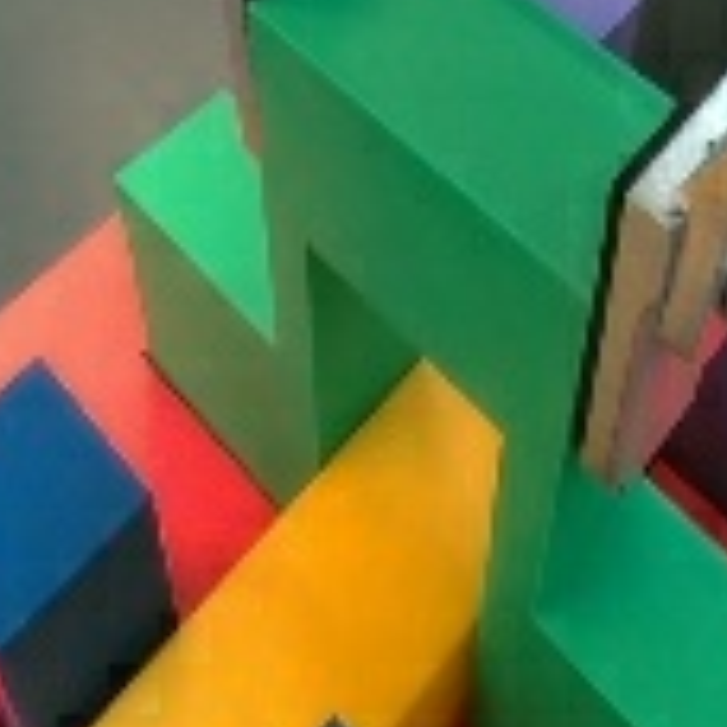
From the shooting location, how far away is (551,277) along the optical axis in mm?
114

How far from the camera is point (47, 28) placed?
382mm

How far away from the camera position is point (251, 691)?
0.168 meters

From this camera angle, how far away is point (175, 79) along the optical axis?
1.211 ft

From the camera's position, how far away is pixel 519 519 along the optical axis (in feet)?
0.469

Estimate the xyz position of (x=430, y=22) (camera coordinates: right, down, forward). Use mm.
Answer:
(9, -34, 137)

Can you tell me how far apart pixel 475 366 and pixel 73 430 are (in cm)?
6.7

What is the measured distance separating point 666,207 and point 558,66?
36 mm

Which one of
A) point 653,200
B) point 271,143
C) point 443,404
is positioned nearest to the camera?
point 653,200

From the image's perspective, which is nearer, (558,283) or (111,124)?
(558,283)

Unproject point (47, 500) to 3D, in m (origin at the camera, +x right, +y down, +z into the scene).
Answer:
(-0.049, 0.016, 0.154)

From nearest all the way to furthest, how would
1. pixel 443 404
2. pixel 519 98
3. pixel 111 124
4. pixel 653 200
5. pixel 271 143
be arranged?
pixel 653 200 < pixel 519 98 < pixel 271 143 < pixel 443 404 < pixel 111 124

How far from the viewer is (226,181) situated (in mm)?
201

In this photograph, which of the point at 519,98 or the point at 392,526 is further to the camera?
the point at 392,526

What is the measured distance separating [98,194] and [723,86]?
26.6cm

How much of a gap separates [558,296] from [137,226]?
112 millimetres

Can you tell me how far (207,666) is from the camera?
0.170 m

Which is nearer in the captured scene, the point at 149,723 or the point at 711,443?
the point at 149,723

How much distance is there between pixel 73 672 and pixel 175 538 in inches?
2.19

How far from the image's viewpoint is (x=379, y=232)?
138mm

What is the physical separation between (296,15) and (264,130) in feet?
0.055

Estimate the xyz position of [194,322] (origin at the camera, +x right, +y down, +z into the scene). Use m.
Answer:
(-0.034, -0.006, 0.203)

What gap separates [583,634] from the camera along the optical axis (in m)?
0.150
